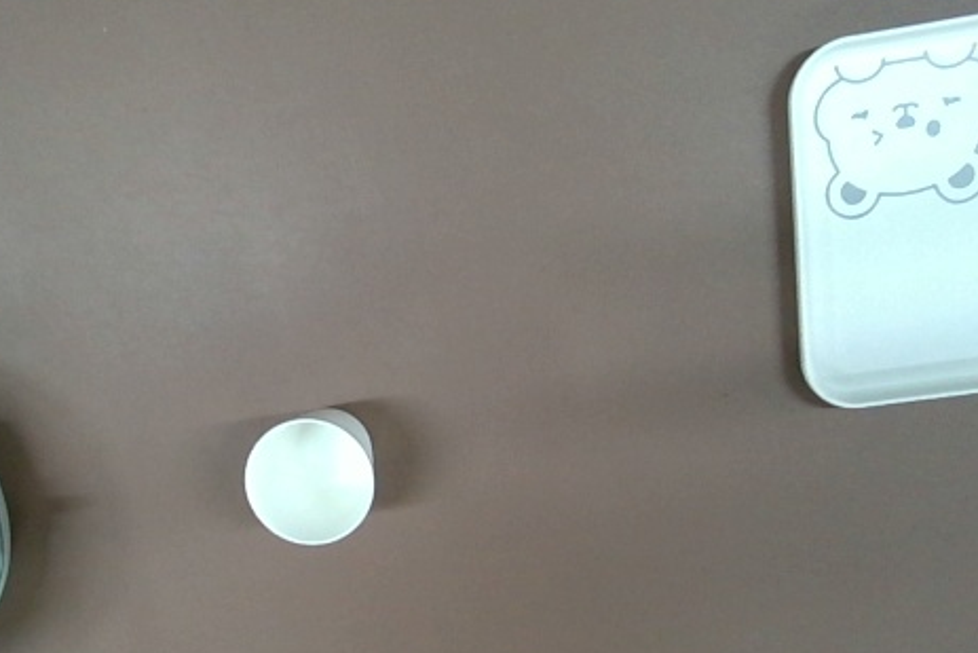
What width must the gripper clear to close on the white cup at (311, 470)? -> 7.5 cm
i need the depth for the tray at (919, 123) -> 48.4 cm
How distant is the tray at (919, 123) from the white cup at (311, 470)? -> 41.7 cm
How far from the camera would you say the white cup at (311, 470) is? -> 48.1 cm
